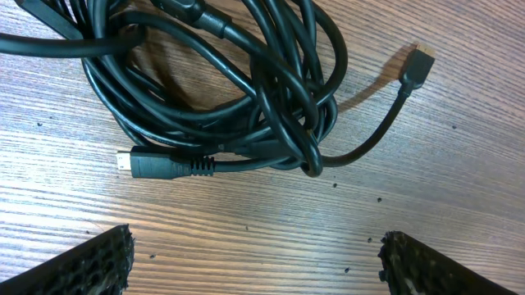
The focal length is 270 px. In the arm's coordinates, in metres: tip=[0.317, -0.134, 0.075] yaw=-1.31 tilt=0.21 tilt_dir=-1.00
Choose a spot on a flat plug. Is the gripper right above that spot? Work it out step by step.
Flat plug: pixel (154, 165)
Going straight down, the gripper lands at: (235, 149)
Offset right in the picture ≈ -0.041 m
Offset up in the picture ≈ 0.012 m, ignoring height (the point only appears below the landing spot because of the viewpoint)
Picture right, in the arm's axes = (cos(yaw), sin(yaw)) = (cos(-1.31), sin(-1.31)) = (0.258, -0.966)
Picture up, in the arm's axes = (-sin(yaw), cos(yaw)) = (0.966, 0.258)
Move = offset right · picture right + offset up · picture up = -0.041 · (0.258, -0.966) + 0.012 · (0.966, 0.258) = (0.001, 0.043) m
Target = tip + move = (0.317, -0.134) + (0.001, 0.043) = (0.318, -0.091) m
Distance to move = √(0.001² + 0.043²) = 0.043 m
Lined up (within 0.02 m)? 0.043 ≥ 0.02, so no
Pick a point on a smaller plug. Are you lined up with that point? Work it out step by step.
Smaller plug: pixel (417, 66)
Going straight down, the gripper lands at: (235, 149)
Offset right in the picture ≈ 0.114 m
Offset up in the picture ≈ 0.052 m
Picture right, in the arm's axes = (cos(yaw), sin(yaw)) = (cos(-1.31), sin(-1.31)) = (0.258, -0.966)
Picture up, in the arm's axes = (-sin(yaw), cos(yaw)) = (0.966, 0.258)
Move = offset right · picture right + offset up · picture up = 0.114 · (0.258, -0.966) + 0.052 · (0.966, 0.258) = (0.080, -0.097) m
Target = tip + move = (0.317, -0.134) + (0.080, -0.097) = (0.397, -0.231) m
Distance to move = √(0.080² + (-0.097)²) = 0.126 m
Lined up (within 0.02 m)? 0.126 ≥ 0.02, so no
